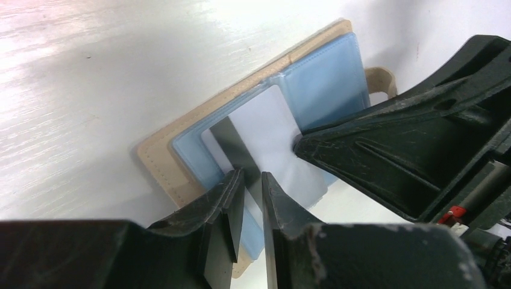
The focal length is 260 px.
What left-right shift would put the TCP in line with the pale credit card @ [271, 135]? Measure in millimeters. 12 mm to the right
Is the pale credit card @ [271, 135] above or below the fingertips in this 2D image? above
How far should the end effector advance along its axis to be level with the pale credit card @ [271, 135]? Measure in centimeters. 2.2 cm
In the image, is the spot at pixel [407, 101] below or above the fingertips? above
